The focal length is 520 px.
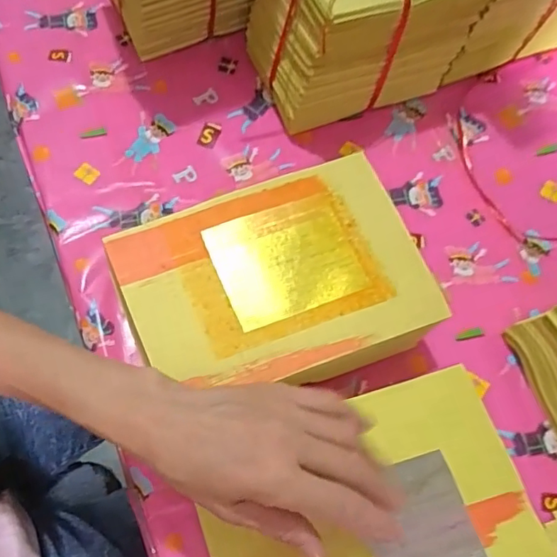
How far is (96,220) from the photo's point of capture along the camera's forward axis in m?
0.480

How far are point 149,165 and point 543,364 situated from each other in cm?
39.0

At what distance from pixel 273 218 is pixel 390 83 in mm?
204

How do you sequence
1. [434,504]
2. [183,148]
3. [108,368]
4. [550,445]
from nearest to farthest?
[108,368], [434,504], [550,445], [183,148]

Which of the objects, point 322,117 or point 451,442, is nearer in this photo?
point 451,442

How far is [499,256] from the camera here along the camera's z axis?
1.753 ft

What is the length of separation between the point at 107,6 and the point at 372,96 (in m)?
0.296

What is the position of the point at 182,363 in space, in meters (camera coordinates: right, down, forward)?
(-0.070, 0.062, 0.365)

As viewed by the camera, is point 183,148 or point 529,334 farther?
point 183,148

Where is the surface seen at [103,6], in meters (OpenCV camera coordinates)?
(-0.191, -0.287, 0.575)

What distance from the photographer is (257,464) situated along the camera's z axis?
0.259m

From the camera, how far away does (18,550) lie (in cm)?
40.6

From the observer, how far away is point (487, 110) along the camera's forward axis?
603 mm

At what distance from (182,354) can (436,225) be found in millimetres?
291

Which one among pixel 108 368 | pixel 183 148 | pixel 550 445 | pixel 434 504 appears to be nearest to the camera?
pixel 108 368

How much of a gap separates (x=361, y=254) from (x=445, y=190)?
0.538ft

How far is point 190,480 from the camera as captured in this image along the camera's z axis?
270mm

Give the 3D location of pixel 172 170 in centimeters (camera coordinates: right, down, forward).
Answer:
(-10.6, -10.2, 51.1)

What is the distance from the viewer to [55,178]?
1.608 ft

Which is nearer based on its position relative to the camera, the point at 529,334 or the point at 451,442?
the point at 451,442

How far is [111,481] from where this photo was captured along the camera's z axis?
2.050 ft

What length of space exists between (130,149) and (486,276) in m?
0.355

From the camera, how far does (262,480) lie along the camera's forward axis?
255 mm
